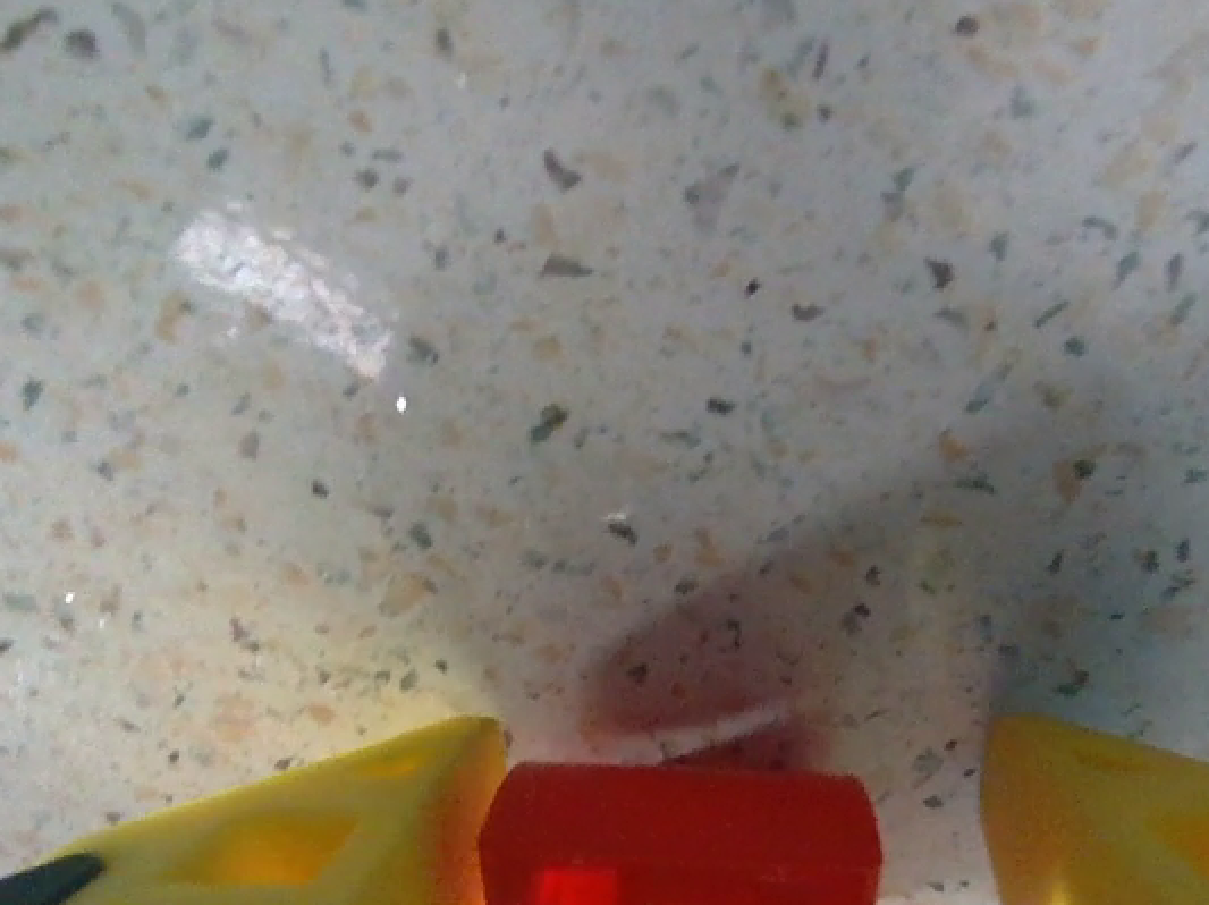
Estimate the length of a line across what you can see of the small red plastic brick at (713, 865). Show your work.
Actual span ≈ 3.2 cm
Endpoints: (484, 865), (881, 865)
Apparent span = 881 - 484 = 397 px
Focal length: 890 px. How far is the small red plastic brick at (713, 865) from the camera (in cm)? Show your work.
Distance = focal length * actual span / apparent span = 890 * 3.2 / 397 = 7.2 cm
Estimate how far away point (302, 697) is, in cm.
9.4
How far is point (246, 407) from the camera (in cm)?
7.8
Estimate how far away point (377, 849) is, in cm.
6.4
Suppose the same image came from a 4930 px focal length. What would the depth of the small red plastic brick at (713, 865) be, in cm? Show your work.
Distance = focal length * actual span / apparent span = 4930 * 3.2 / 397 = 39.7 cm
